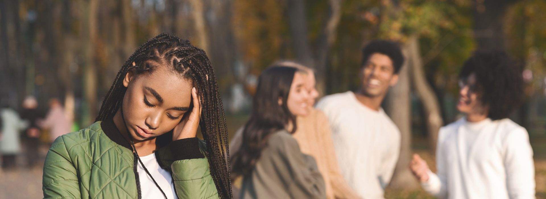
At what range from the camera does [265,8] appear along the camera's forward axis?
23.2 metres

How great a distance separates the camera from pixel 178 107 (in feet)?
7.27

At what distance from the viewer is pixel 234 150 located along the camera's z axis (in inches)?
154

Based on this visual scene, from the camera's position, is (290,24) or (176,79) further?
(290,24)

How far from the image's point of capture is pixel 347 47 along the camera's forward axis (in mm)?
25469

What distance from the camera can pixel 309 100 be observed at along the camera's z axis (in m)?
3.96

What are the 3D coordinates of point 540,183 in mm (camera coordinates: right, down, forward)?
(6454, 2026, 15375)

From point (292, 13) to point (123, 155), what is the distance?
12.3 metres

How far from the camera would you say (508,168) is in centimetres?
382

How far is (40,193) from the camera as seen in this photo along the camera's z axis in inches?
493

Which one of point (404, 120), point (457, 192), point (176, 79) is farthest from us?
point (404, 120)

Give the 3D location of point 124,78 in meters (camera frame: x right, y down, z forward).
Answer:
(-0.54, -0.08, 2.31)

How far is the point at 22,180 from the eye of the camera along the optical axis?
14.4m

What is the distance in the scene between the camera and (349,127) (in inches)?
181

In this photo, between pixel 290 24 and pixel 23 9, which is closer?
pixel 290 24

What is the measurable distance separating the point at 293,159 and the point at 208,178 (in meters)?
1.38

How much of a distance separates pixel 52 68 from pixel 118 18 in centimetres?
1093

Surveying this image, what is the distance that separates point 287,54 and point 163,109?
74.1 ft

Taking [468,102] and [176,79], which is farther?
[468,102]

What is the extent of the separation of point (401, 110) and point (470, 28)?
9.88 metres

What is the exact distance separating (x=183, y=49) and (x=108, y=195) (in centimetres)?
57

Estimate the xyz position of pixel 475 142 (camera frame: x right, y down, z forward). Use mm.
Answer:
(1269, 268, 3994)

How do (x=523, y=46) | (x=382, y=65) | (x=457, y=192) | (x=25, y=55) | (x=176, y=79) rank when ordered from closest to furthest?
(x=176, y=79)
(x=457, y=192)
(x=382, y=65)
(x=523, y=46)
(x=25, y=55)
